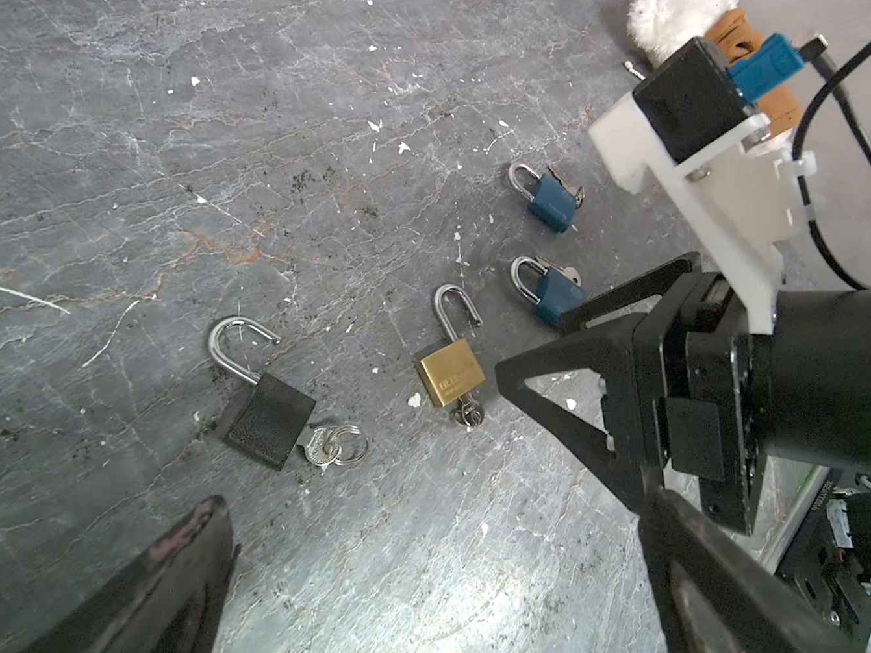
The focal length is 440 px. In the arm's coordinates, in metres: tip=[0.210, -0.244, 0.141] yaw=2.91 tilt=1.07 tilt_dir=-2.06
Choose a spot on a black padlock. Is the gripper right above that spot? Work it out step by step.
Black padlock: pixel (269, 422)
Going straight down, the gripper lands at: (314, 547)
Gap right in the image ≈ -0.029 m
Gap up in the image ≈ 0.045 m
Image right, in the arm's axes = (cos(yaw), sin(yaw)) = (cos(2.91), sin(2.91)) = (-0.973, 0.230)
Image up, in the arm's axes = (-sin(yaw), cos(yaw)) = (-0.230, -0.973)
Move = gap right × image right + gap up × image up = -0.029 × (-0.973, 0.230) + 0.045 × (-0.230, -0.973) = (0.018, -0.050) m
New position = tip + move = (0.210, -0.244) + (0.018, -0.050) = (0.228, -0.294) m
Length of the move = √(0.018² + (-0.050)²) = 0.053 m
Lined up (within 0.02 m)? 0.053 ≥ 0.02, so no
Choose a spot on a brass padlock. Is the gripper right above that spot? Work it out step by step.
Brass padlock: pixel (451, 373)
Going straight down, the gripper lands at: (314, 547)
Gap right in the image ≈ 0.062 m
Gap up in the image ≈ 0.079 m
Image right, in the arm's axes = (cos(yaw), sin(yaw)) = (cos(2.91), sin(2.91)) = (-0.973, 0.230)
Image up, in the arm's axes = (-sin(yaw), cos(yaw)) = (-0.230, -0.973)
Move = gap right × image right + gap up × image up = 0.062 × (-0.973, 0.230) + 0.079 × (-0.230, -0.973) = (-0.078, -0.063) m
New position = tip + move = (0.210, -0.244) + (-0.078, -0.063) = (0.132, -0.307) m
Length of the move = √((-0.078)² + (-0.063)²) = 0.100 m
Lined up (within 0.02 m)? 0.100 ≥ 0.02, so no
